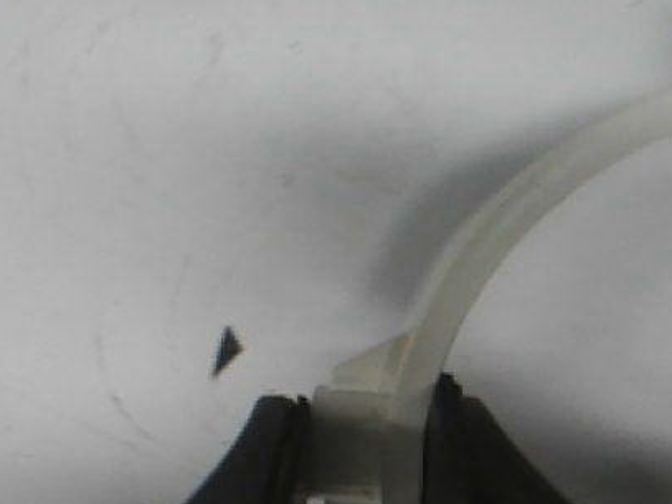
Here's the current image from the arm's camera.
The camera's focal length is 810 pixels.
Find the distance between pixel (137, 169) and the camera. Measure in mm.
157 millimetres or so.
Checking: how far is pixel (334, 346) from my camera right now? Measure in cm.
Roughly 15.7 centimetres from the viewpoint.
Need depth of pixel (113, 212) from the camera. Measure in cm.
It's roughly 15.8 centimetres from the lens.
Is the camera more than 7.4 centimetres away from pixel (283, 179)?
Yes.
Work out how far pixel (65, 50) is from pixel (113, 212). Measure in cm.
Straight line: 3.1 centimetres.
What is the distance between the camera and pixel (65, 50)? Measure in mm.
Depth: 156 millimetres.
